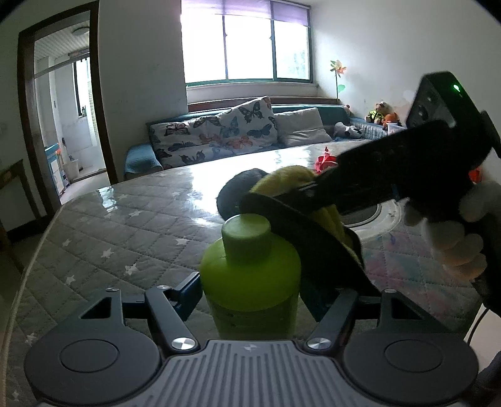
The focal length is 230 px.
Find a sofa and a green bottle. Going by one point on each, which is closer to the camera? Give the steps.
Sofa: pixel (219, 135), depth ~ 177.7 cm
Green bottle: pixel (250, 275), depth ~ 10.4 cm
Comparison: 10.4 < 177.7
Closer to the camera: green bottle
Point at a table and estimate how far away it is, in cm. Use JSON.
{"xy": [119, 225], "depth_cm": 36.1}
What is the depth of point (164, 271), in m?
0.27
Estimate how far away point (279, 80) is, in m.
2.71
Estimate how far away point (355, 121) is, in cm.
231.8
